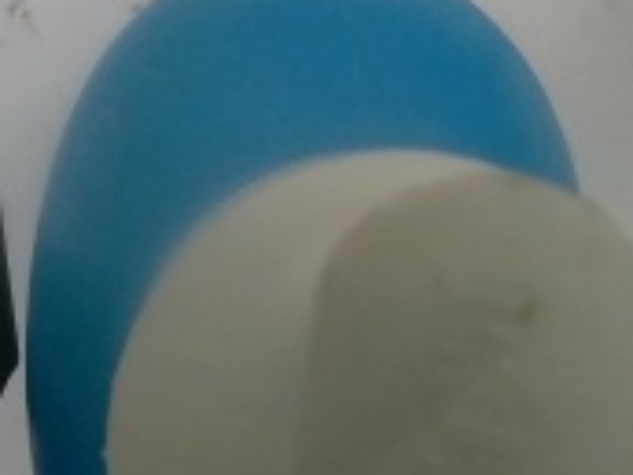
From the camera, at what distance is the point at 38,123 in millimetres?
218

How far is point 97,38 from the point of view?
21.8cm

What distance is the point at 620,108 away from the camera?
24.5cm

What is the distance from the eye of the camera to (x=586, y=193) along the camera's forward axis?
247mm

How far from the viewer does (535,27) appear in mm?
238

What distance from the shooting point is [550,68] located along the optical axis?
0.240 metres
